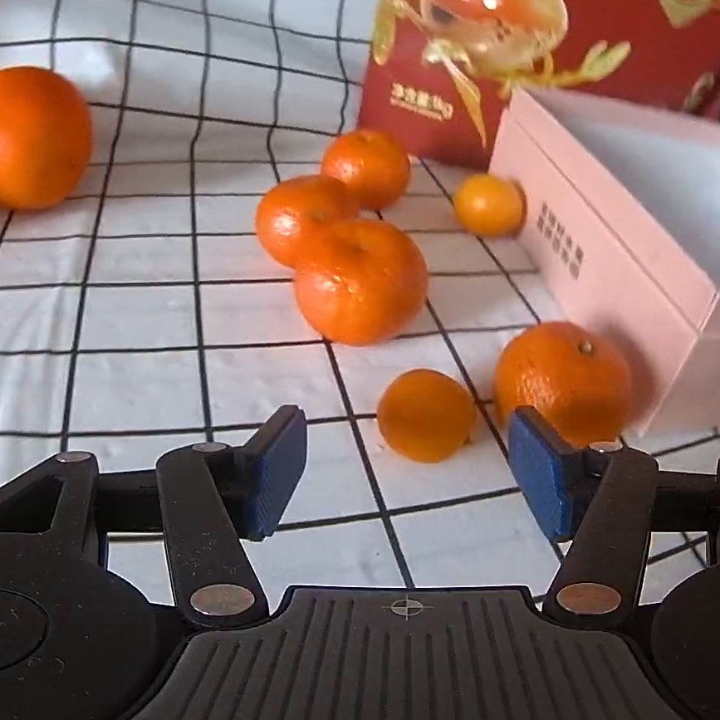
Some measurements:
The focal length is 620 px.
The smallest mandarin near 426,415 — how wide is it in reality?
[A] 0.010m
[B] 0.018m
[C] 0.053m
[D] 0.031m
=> D
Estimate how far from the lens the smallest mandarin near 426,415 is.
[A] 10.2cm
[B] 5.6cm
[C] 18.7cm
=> C
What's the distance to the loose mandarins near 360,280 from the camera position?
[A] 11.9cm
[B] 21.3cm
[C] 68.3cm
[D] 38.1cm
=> B
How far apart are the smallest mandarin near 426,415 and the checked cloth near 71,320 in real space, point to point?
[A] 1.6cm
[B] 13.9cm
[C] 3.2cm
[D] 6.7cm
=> B
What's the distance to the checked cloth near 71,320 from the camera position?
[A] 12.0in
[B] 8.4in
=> B
